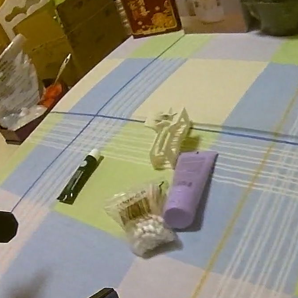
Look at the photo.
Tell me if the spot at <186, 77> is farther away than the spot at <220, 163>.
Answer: Yep
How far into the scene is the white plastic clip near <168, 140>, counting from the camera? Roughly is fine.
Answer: 376 mm
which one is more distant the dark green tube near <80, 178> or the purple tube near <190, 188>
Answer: The dark green tube
